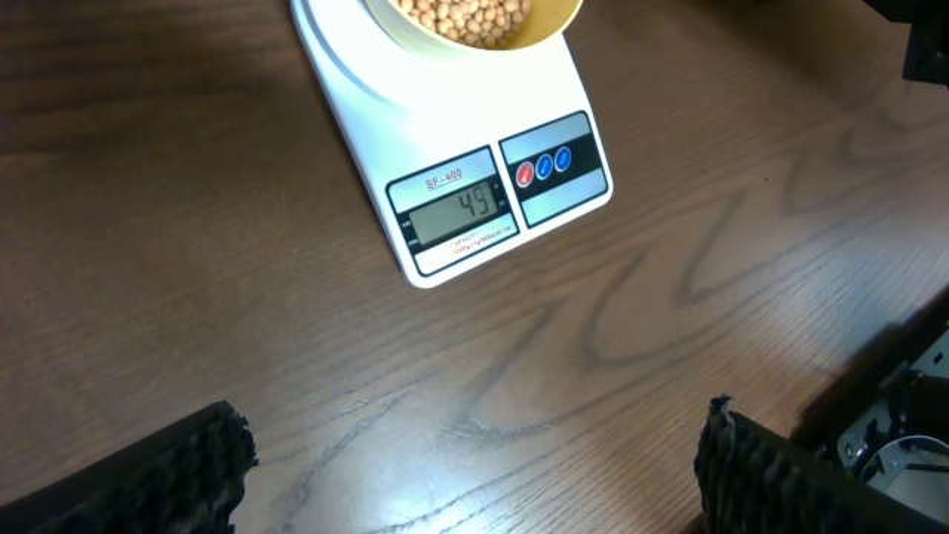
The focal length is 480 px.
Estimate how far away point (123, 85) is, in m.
0.230
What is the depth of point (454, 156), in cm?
27.0
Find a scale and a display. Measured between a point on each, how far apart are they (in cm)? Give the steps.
Scale: pixel (472, 138), depth ≈ 27.4 cm
Display: pixel (466, 206), depth ≈ 27.6 cm
Gap in the image plane ≈ 3.9 cm
Depth gap = 27.6 - 27.4 = 0.2 cm
Straight-line distance = √(gap in the image plane² + depth gap²) = √(3.9² + 0.2²) = 3.9 cm
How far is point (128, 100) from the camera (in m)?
0.230
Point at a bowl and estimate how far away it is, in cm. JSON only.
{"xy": [447, 49], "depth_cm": 21.4}
